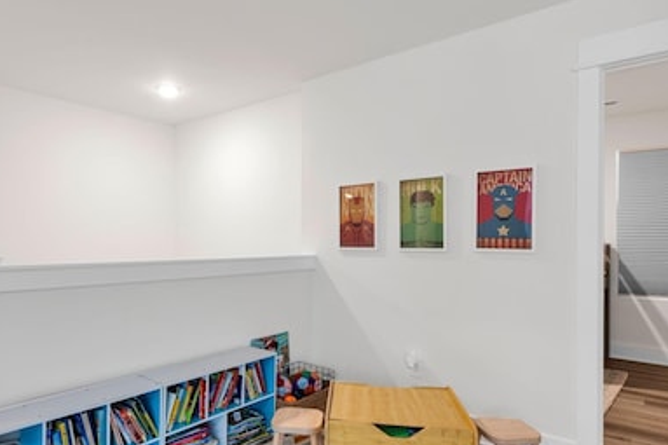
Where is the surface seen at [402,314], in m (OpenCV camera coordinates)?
(0.44, 0.63, 3.20)

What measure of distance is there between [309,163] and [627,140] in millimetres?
3394

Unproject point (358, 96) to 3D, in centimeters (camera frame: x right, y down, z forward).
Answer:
(16, -91, 344)

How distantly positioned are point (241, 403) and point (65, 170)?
2.70 metres

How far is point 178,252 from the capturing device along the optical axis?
16.2ft

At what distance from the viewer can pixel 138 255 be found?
4573 millimetres

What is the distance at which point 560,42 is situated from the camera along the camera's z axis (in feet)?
8.70

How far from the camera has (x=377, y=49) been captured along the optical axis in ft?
10.4

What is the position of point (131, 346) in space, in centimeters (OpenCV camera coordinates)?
(-113, 69, 246)

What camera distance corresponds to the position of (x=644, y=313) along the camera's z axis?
4.92m

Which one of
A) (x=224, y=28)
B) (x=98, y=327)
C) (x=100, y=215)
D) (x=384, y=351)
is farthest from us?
(x=100, y=215)

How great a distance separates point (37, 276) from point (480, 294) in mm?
2420

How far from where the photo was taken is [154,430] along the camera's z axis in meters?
2.24

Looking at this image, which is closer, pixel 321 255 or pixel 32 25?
pixel 32 25

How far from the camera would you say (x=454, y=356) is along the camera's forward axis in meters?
2.97

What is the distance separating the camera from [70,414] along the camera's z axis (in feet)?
6.20

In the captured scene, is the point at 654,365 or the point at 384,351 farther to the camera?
the point at 654,365

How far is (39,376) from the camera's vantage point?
207cm

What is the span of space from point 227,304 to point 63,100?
8.27 feet

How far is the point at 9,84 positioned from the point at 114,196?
4.19ft

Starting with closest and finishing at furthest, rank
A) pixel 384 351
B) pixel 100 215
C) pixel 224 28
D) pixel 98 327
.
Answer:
pixel 98 327 → pixel 224 28 → pixel 384 351 → pixel 100 215

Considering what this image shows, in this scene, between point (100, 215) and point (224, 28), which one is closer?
point (224, 28)

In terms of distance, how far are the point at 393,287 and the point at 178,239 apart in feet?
8.85
